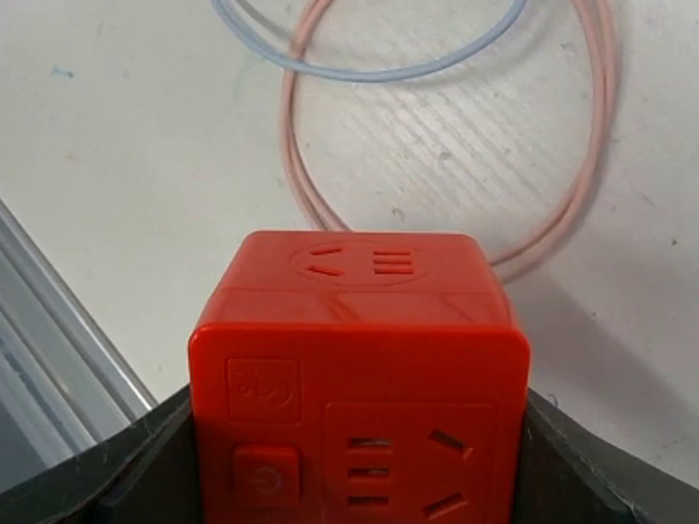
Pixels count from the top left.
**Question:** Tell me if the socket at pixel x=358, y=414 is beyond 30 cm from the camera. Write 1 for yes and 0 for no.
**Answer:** 0

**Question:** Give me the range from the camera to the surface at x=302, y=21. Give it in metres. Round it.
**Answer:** Roughly 0.24 m.

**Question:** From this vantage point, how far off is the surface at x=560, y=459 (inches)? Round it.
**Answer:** I'd say 4 in.

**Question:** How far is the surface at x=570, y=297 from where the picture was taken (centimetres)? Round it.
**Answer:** Roughly 20 cm from the viewpoint.

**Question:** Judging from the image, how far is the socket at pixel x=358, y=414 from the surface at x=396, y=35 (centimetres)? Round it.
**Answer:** Estimated: 14 cm.

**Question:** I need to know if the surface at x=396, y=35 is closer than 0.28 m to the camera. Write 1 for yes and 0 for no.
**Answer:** 1

